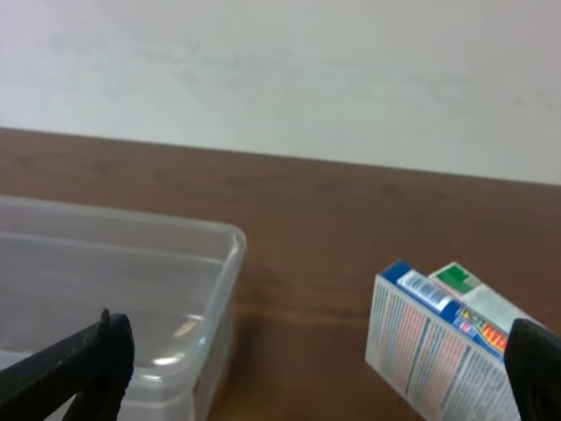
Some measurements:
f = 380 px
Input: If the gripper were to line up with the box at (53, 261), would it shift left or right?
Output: Left.
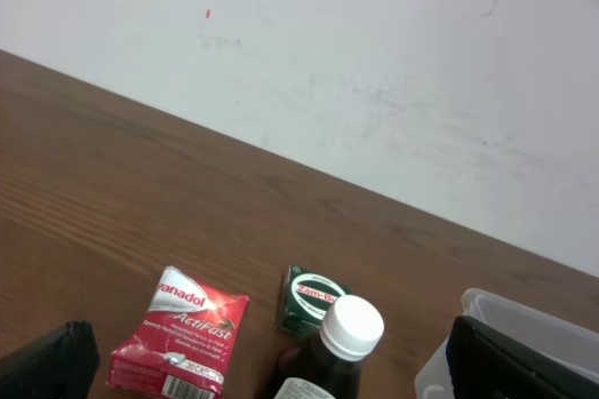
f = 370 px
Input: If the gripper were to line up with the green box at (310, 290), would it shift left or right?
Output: Right.
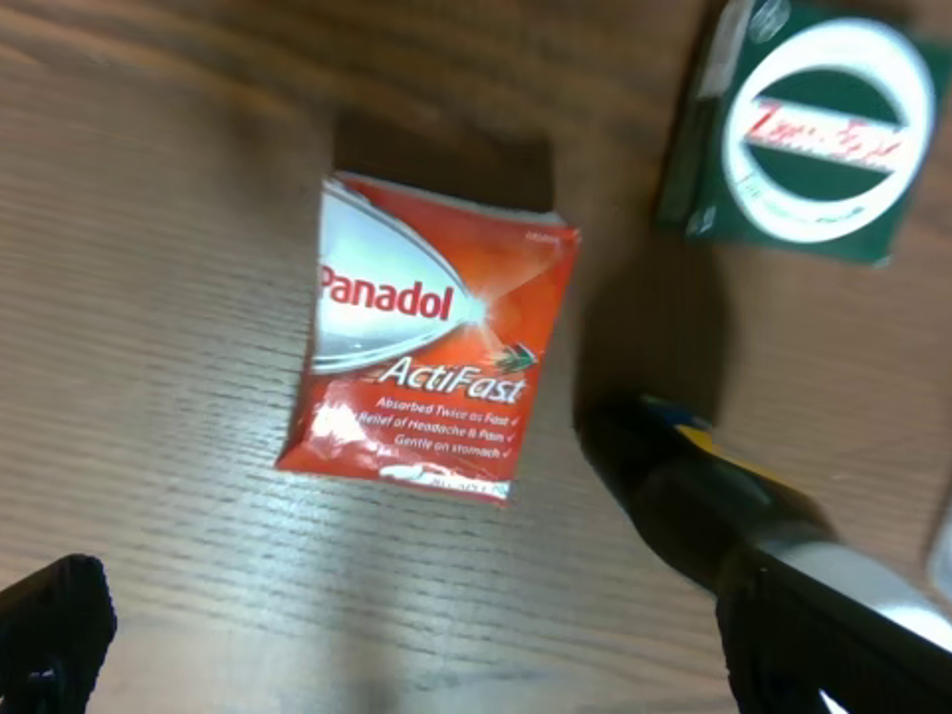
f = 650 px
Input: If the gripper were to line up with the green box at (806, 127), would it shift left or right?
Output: Right.
